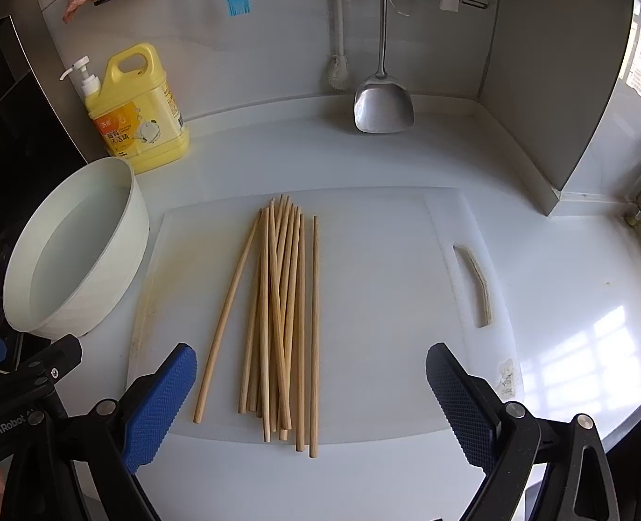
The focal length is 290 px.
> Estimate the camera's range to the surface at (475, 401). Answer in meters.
0.07 meters.
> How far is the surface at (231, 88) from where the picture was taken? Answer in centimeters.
41 centimeters.
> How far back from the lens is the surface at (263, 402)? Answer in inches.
8 inches.
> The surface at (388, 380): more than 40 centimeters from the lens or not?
Nope.
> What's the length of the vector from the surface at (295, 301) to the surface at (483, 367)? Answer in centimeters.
19 centimeters.
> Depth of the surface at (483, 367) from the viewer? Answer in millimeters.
221 millimeters.
